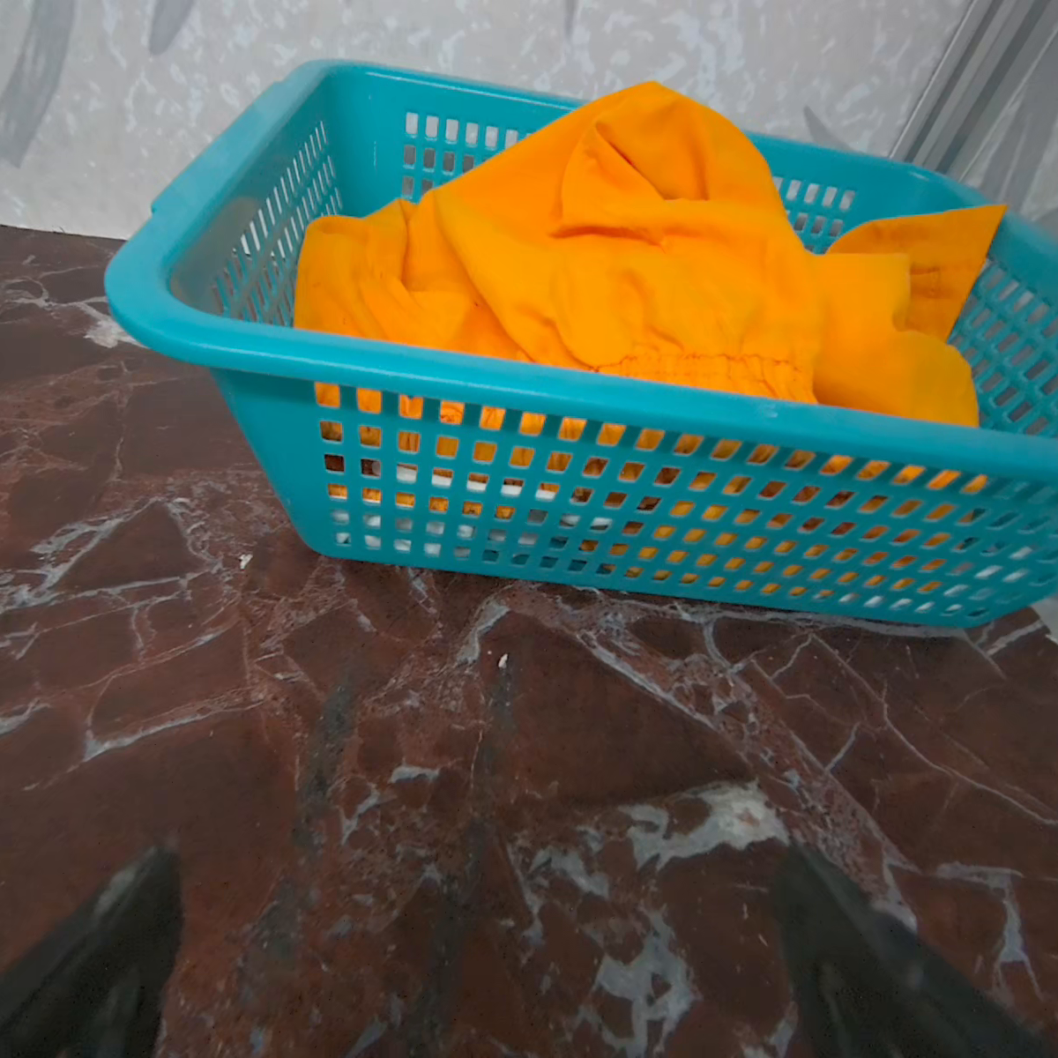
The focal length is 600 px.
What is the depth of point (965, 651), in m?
0.244
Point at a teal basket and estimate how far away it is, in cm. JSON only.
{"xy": [442, 460], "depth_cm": 16.8}
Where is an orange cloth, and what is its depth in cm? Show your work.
Position in the image: (612, 185)
Edges: (423, 197), (974, 279)
Size in the image = √((974 - 423)² + (279 - 197)²) = 557 px
True size ≈ 27.3 cm
Distance from the camera = focal length × true size / size in the image = 600 × 27.3 / 557 = 29.4 cm
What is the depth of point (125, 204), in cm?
39.1
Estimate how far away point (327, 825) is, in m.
0.167
